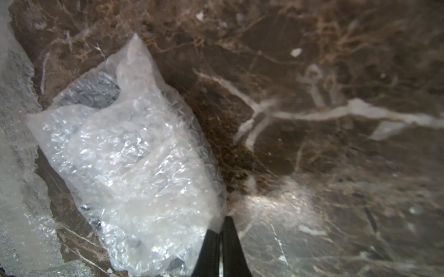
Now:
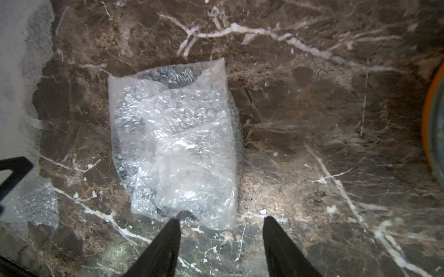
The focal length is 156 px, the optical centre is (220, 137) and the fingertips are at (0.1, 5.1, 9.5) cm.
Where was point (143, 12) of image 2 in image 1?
[168, 67]
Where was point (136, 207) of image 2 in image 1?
out of view
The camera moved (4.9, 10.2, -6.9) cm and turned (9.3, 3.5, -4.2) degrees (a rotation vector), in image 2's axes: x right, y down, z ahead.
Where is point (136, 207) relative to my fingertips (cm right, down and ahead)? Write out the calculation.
Match in image 1: out of view, so can't triangulate
Estimated depth ≈ 17.0 cm
Right of the camera ≈ -9.2 cm
Down from the camera ≈ 7.2 cm
From the fingertips = (right, down, depth) - fingertips = (-9.2, 7.2, 17.0) - (0.1, 5.1, 9.5) = (-9.3, 2.1, 7.5) cm
Between the fingers? no
